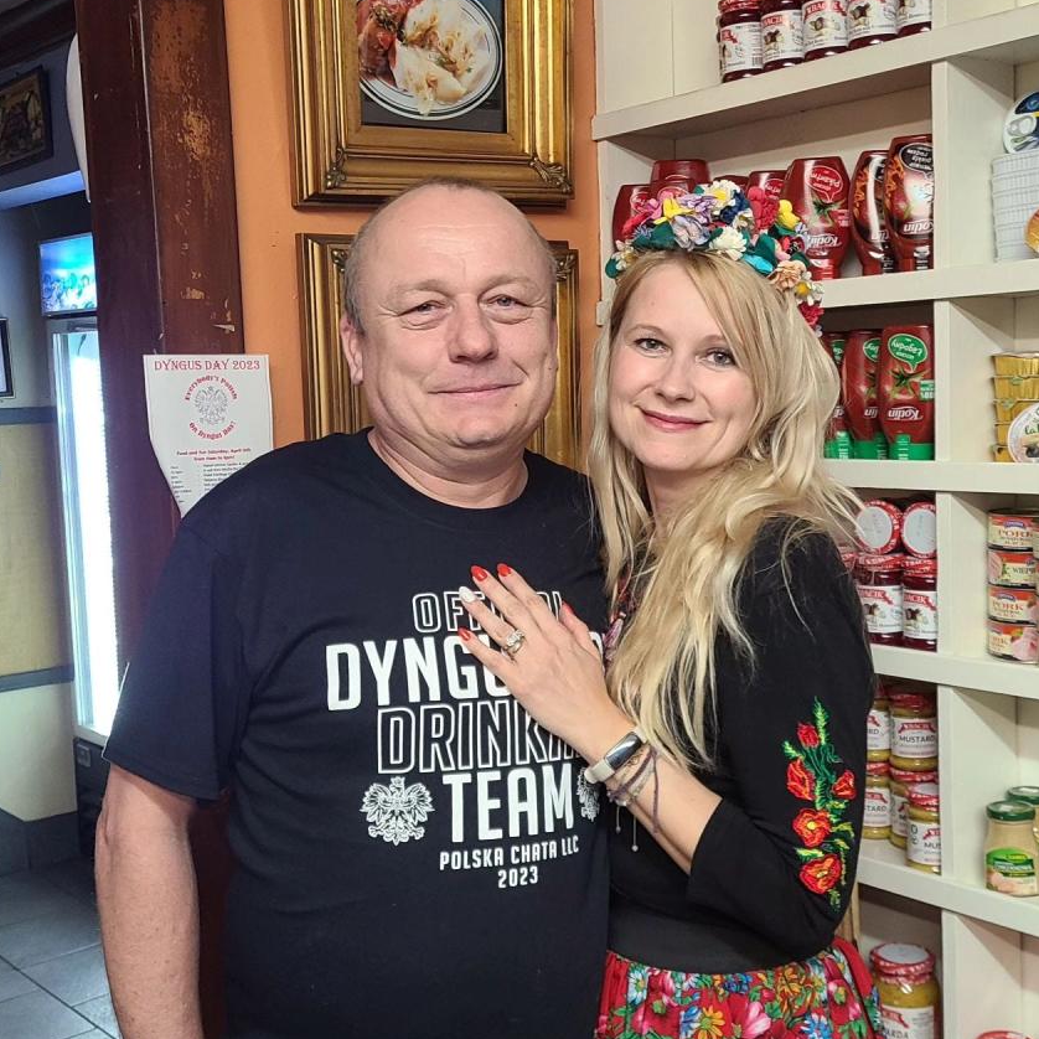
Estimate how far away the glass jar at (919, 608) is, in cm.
198.1
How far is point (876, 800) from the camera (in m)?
2.121
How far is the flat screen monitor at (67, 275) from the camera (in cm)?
467.6
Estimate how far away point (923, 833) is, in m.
2.016
